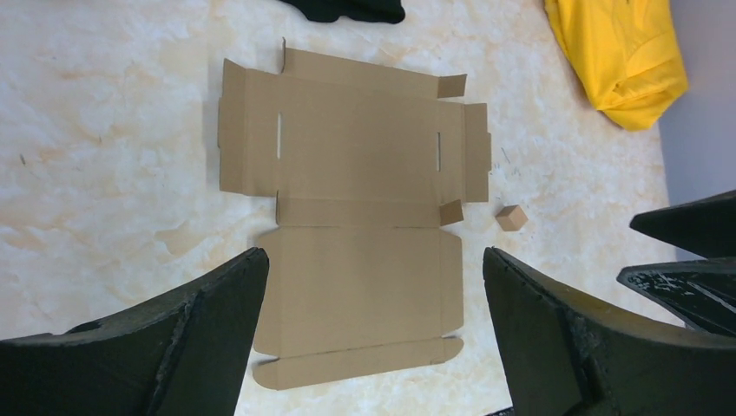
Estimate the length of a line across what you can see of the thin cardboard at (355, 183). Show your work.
Real span: about 35.1 cm
Endpoints: (351, 61), (363, 374)
Span in pixels = sqrt((363 - 351)^2 + (374 - 61)^2) = 313 px
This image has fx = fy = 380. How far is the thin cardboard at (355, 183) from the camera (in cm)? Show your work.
Depth = focal length * real span / span in pixels = 380 * 35.1 / 313 = 42.6 cm
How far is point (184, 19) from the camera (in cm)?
36.5
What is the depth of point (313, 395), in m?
0.382
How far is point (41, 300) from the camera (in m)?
0.302
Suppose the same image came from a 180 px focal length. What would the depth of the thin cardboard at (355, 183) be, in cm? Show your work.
Depth = focal length * real span / span in pixels = 180 * 35.1 / 313 = 20.2 cm
